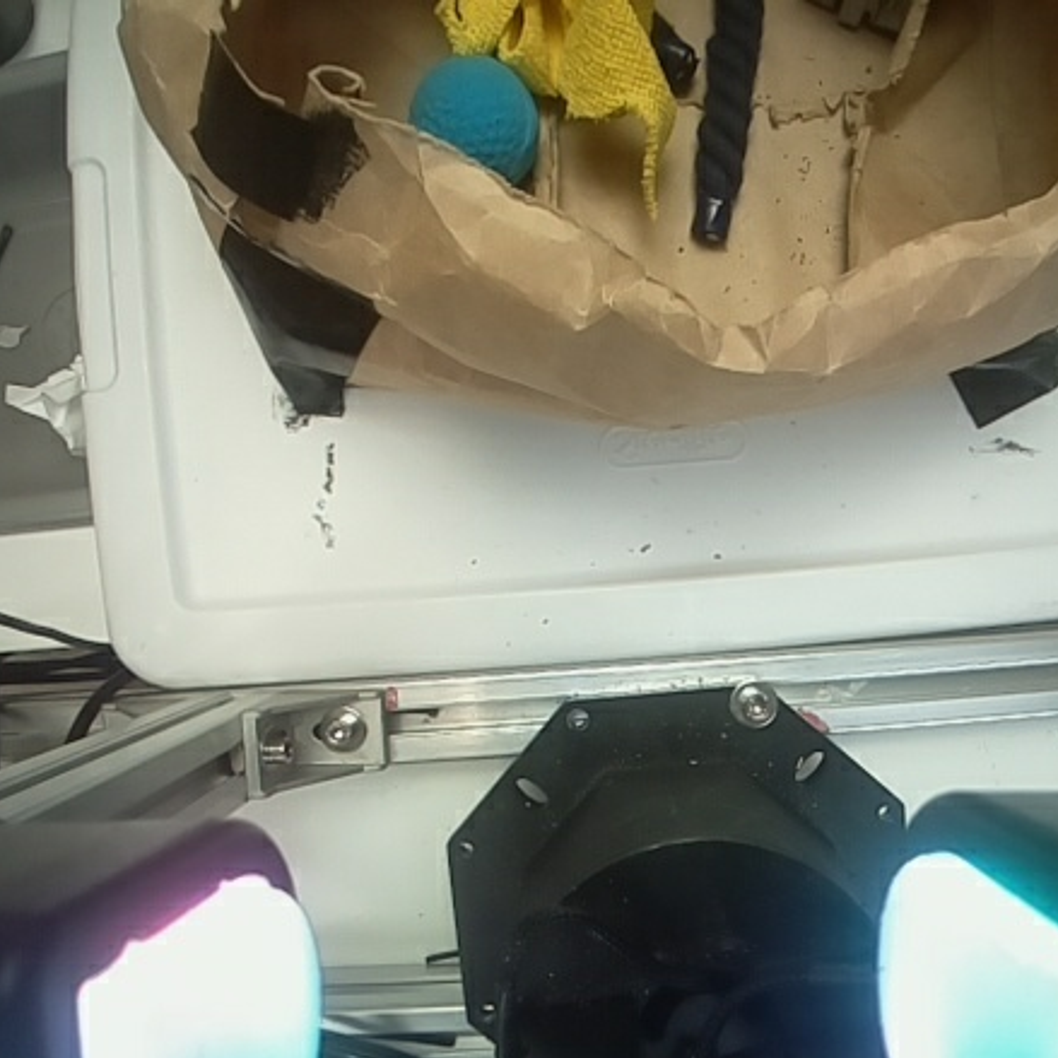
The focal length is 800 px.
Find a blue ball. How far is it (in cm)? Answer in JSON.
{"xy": [475, 116], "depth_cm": 23.4}
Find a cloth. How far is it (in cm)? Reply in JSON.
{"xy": [562, 54], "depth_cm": 23.7}
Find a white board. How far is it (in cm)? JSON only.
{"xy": [680, 521], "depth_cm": 27.3}
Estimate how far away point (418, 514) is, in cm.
27.7
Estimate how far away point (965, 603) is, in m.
0.267
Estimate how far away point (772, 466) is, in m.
0.273
